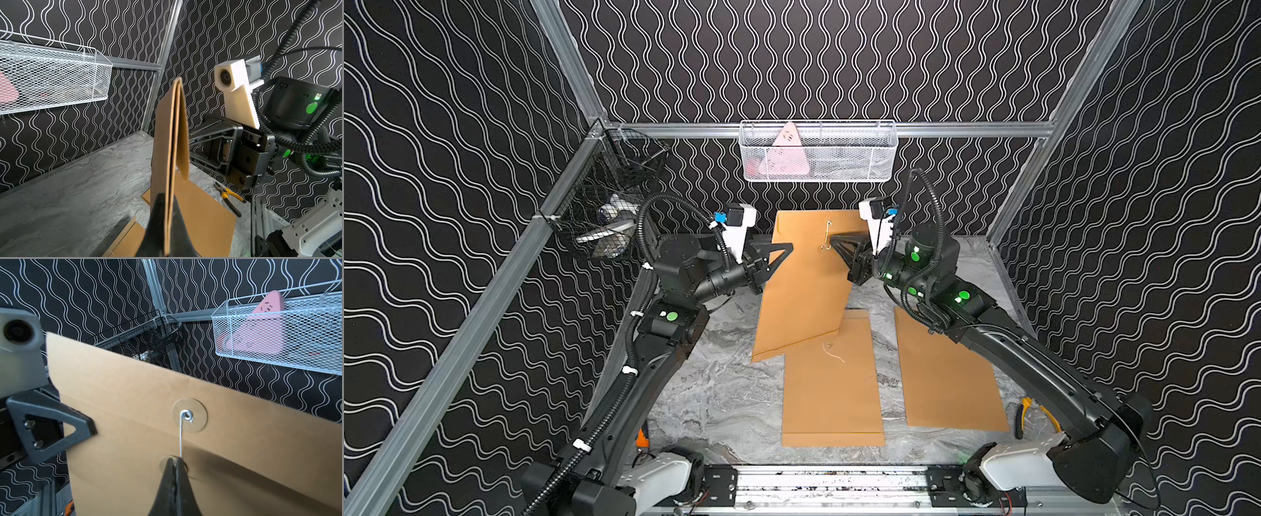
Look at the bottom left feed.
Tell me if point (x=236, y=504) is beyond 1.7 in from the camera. yes
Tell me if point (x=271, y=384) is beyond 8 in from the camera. yes
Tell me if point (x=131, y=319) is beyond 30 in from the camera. no
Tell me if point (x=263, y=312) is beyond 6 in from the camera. yes
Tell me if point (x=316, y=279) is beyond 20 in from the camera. no
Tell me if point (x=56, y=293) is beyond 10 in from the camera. yes
